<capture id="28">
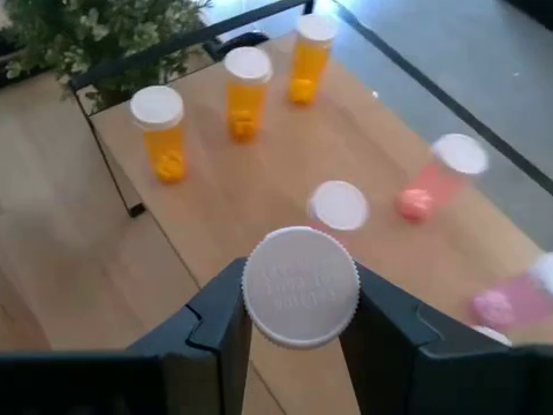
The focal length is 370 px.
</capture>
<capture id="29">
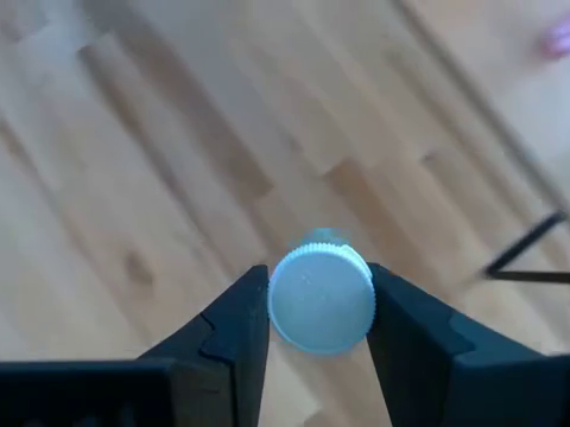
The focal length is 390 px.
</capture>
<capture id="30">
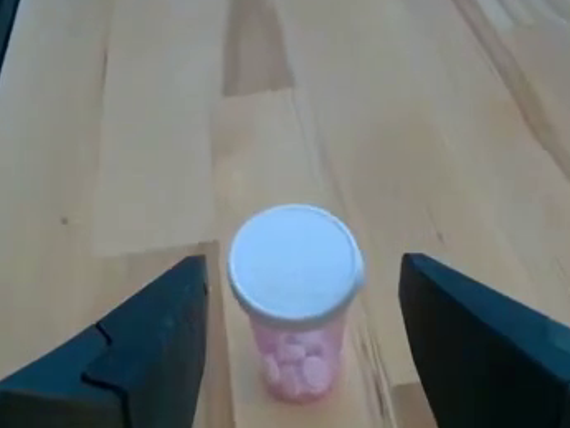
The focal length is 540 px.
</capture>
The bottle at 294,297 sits 10.3cm from the camera.
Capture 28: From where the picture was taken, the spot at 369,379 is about 7.9cm away.
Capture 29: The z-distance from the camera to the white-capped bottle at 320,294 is 9.4cm.
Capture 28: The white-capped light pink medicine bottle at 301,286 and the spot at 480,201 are 22.9cm apart.
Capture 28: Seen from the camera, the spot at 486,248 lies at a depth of 24.7cm.
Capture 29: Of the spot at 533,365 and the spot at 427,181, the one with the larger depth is the spot at 427,181.
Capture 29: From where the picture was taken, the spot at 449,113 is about 40.3cm away.
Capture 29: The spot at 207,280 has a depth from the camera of 36.2cm.
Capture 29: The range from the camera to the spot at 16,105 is 37.1cm.
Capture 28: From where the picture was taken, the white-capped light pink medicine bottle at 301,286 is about 8.2cm away.
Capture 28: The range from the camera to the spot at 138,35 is 29.8cm.
